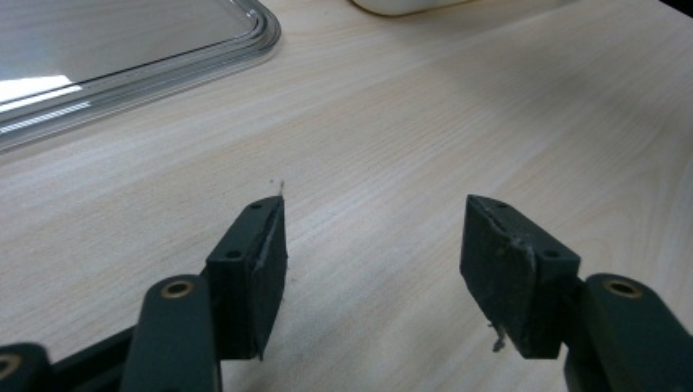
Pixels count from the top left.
The spot at (250,325) — depth?
about 68 mm

How far does the spot at (118,74) lie from the point of view of this shot?
about 152 mm

How far is the spot at (250,325) from the spot at (242,337)?
about 3 mm

Camera-to-spot at (146,229) range?
about 115 mm

What's the camera's distance to the spot at (424,191)?
about 152 mm

please estimate depth for the spot at (487,281)
about 85 mm

Can you tell me whether the spot at (242,337) or the spot at (28,103) is closer to the camera?
the spot at (242,337)

